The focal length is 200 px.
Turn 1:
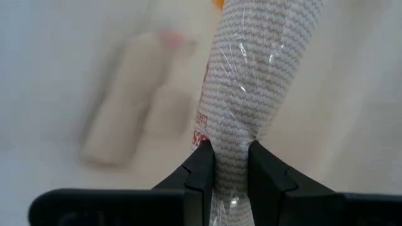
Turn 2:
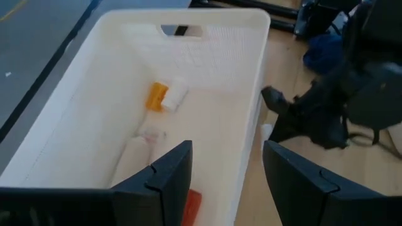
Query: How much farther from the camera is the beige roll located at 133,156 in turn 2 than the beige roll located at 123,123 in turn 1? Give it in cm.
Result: 18.6 cm
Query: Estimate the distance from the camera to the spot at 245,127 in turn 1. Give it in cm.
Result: 9.4 cm
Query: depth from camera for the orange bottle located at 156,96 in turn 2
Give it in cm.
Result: 48.9 cm
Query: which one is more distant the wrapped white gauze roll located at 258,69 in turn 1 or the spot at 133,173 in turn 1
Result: the spot at 133,173 in turn 1
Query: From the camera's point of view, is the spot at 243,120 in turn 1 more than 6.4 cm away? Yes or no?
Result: yes
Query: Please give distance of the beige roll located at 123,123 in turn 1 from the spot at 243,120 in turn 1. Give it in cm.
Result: 18.1 cm
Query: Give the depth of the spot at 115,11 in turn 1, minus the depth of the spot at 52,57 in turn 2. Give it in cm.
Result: -140.4 cm
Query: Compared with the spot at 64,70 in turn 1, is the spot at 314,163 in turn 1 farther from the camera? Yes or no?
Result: yes
